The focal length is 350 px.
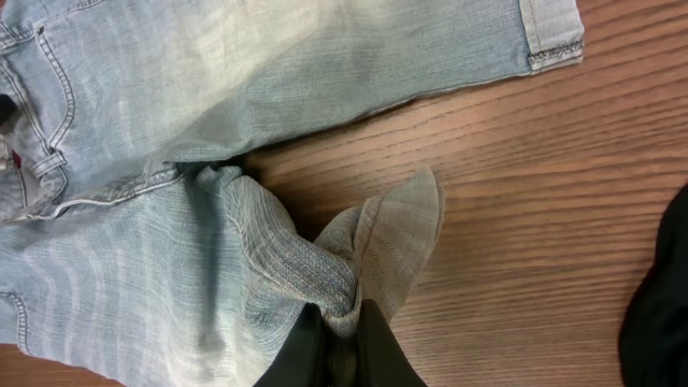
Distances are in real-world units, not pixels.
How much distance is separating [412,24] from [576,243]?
195mm

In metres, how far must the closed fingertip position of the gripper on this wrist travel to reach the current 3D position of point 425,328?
0.201

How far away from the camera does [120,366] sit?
1.107 ft

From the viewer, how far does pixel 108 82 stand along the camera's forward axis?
12.75 inches

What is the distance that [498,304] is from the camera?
0.841ft

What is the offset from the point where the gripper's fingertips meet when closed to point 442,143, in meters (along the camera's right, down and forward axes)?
(0.076, -0.071, 0.165)

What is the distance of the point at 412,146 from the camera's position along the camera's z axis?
0.265 meters

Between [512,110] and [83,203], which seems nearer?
[512,110]

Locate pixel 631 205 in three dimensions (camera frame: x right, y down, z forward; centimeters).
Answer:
(19.5, 0.9, 23.2)

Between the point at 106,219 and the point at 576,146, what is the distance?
0.393 metres

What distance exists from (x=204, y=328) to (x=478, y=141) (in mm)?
278

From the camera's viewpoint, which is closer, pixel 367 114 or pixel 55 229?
pixel 367 114

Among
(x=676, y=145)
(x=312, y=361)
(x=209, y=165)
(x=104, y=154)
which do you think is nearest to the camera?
(x=312, y=361)

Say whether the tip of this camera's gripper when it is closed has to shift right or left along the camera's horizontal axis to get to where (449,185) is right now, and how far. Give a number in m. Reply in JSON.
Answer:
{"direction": "right", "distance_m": 0.081}

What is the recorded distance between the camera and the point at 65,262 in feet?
1.115

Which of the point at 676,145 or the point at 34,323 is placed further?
the point at 34,323

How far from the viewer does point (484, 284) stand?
0.846 feet

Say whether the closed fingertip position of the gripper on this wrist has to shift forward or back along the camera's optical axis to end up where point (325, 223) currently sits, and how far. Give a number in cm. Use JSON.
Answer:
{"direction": "forward", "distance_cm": 19.1}

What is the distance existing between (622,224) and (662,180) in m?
0.037

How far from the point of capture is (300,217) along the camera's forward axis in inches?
11.45

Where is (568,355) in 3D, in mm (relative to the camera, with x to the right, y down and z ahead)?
(162, 117, 247)

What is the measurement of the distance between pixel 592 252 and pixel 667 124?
95 mm

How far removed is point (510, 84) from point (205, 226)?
10.43 inches

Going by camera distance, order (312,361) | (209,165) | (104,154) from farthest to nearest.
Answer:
(104,154) > (209,165) > (312,361)

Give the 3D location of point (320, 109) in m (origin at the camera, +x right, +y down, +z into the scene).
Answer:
(-0.016, -0.065, 0.274)

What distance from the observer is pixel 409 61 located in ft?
0.844

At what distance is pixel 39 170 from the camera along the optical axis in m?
0.351
